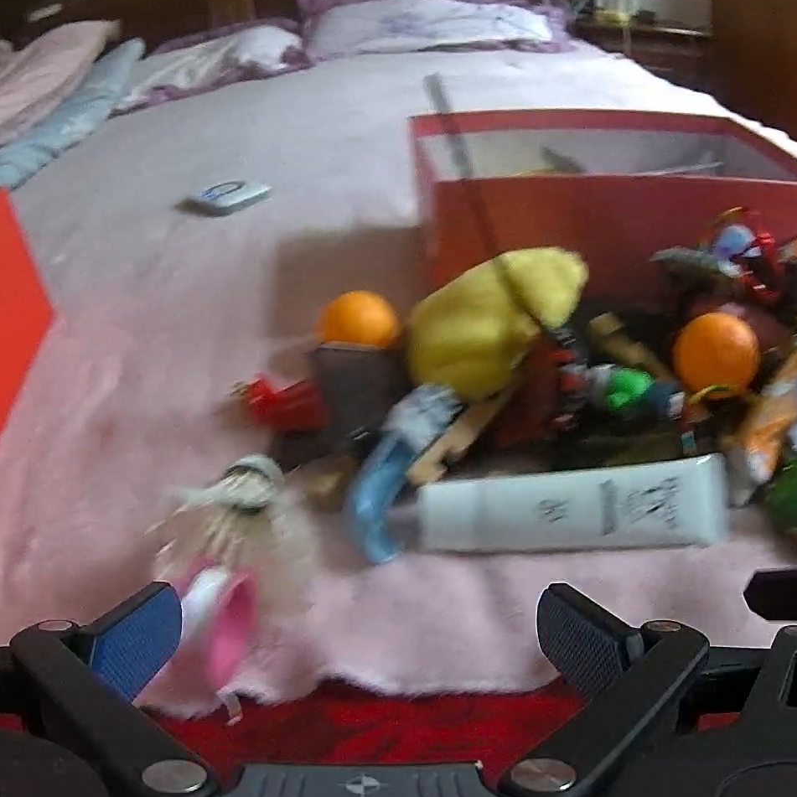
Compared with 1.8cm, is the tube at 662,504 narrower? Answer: no
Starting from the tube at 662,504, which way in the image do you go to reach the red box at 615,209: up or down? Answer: up
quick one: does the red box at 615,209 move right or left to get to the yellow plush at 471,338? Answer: left
